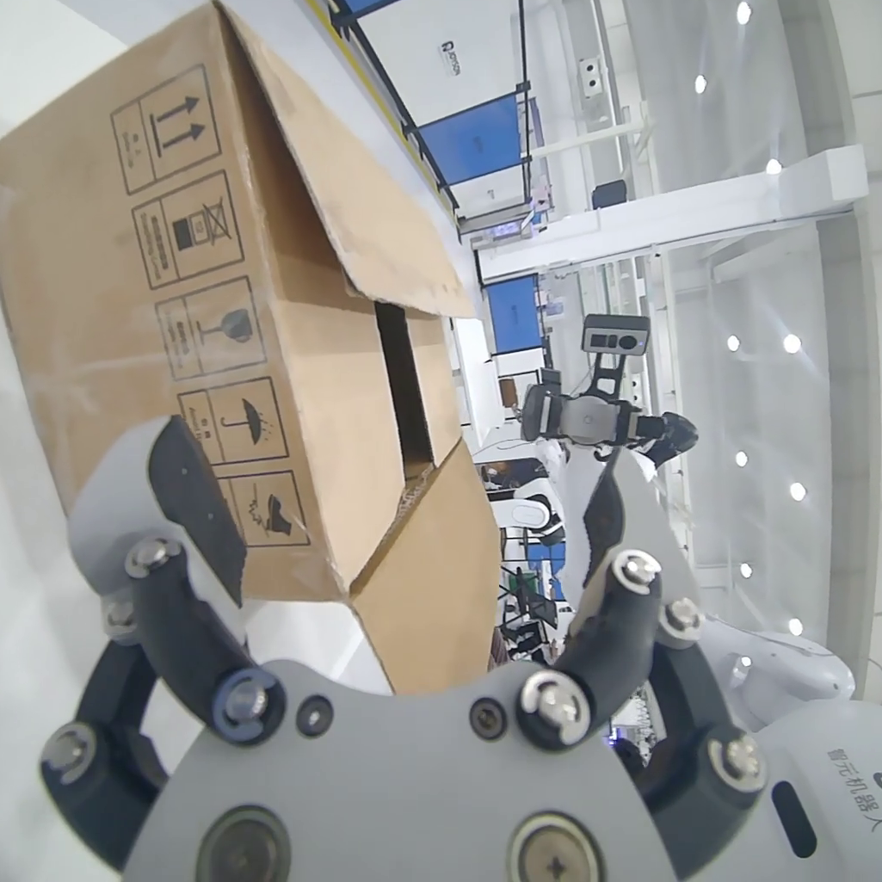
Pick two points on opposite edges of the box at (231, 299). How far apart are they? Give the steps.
Physical span ≈ 23.1 cm
Opposite edges: (146, 42), (332, 600)
Span in pixels = √((332 - 146)² + (600 - 42)²) = 588 px
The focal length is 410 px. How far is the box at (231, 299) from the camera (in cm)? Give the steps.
Distance from the camera = focal length × physical span / span in pixels = 410 × 23.1 / 588 = 16.1 cm
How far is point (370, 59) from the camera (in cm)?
273.3
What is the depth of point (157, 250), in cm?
16.1
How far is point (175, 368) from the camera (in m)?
0.170
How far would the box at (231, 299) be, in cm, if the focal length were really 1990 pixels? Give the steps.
Distance from the camera = focal length × physical span / span in pixels = 1990 × 23.1 / 588 = 78.2 cm
